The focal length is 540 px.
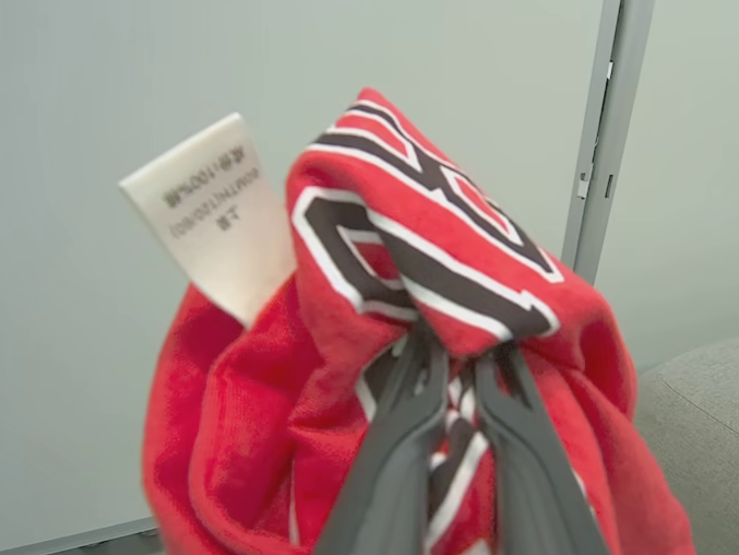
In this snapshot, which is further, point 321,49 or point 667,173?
point 667,173

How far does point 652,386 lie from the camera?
551mm

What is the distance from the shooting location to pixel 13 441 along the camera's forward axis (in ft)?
1.942

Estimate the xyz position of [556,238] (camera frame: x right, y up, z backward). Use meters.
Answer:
(0.273, 0.058, -0.753)

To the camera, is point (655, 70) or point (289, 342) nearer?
point (289, 342)

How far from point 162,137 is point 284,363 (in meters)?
0.492

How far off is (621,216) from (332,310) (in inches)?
31.71

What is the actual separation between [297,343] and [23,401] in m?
0.600

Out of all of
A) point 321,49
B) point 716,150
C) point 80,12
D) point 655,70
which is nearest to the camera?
point 80,12

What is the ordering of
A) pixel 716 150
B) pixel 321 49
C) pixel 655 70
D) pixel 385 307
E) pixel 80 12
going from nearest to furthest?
pixel 385 307
pixel 80 12
pixel 321 49
pixel 655 70
pixel 716 150

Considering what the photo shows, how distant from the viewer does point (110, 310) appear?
1.900ft

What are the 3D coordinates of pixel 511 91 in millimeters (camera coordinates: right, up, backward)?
(176, 230, -649)

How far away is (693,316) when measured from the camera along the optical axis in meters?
0.933

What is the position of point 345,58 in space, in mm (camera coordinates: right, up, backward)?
(-22, 224, -563)

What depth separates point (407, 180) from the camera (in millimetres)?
93

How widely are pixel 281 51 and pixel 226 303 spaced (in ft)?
1.633

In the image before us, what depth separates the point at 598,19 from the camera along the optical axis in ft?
2.137

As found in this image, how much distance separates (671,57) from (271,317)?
826 millimetres

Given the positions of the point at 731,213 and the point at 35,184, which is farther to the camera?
the point at 731,213

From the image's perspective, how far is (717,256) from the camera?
2.925 ft

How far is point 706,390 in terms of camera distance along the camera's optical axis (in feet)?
1.659

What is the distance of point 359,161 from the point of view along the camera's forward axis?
0.092 m

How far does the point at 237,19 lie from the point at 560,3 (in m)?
0.377
